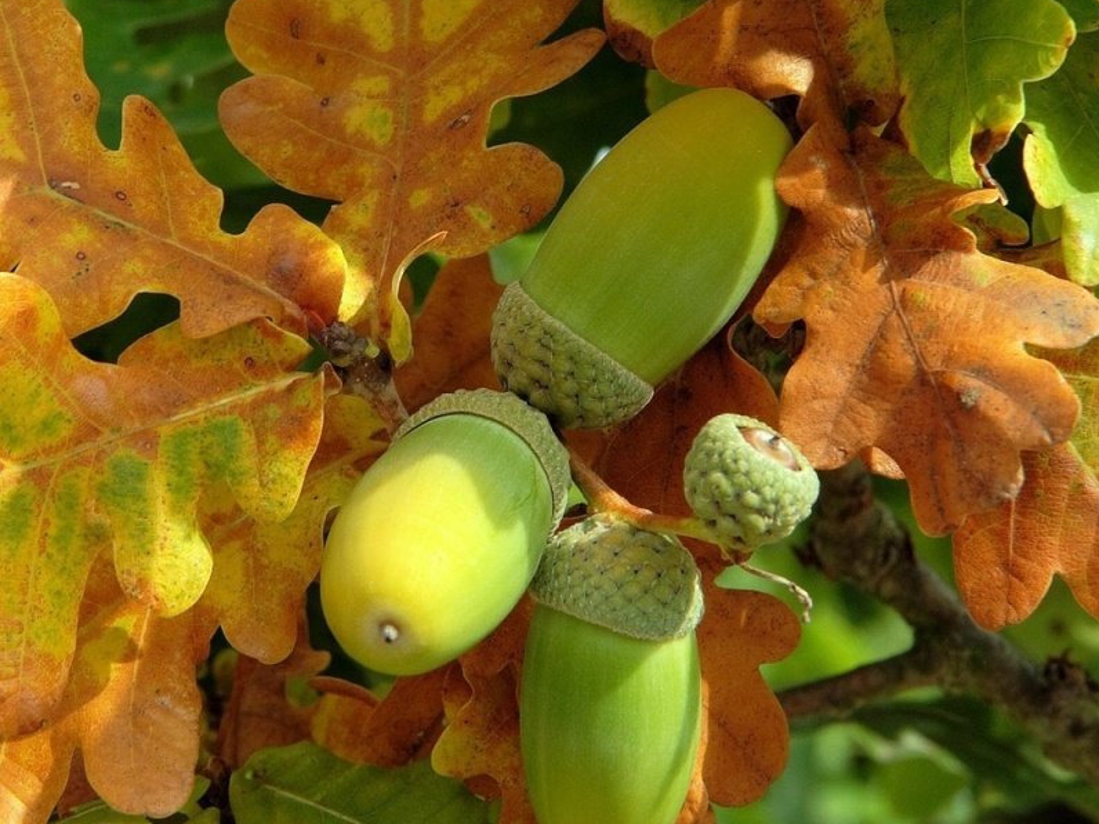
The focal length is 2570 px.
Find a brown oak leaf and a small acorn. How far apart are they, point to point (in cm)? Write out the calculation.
Brown oak leaf: at (916, 331), depth ≈ 23.2 cm
Small acorn: at (610, 690), depth ≈ 23.0 cm
Offset across the image ≈ 4.2 cm
Depth offset = 23.2 - 23.0 = 0.2 cm
Total distance = sqrt(offset across the image^2 + depth offset^2) = sqrt(4.2^2 + 0.2^2) = 4.2 cm
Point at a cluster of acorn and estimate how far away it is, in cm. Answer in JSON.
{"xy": [518, 482], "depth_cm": 22.8}
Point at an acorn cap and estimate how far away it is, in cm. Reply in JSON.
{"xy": [621, 579], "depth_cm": 22.8}
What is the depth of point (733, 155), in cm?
23.5
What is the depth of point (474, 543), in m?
0.220
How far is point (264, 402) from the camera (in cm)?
24.1
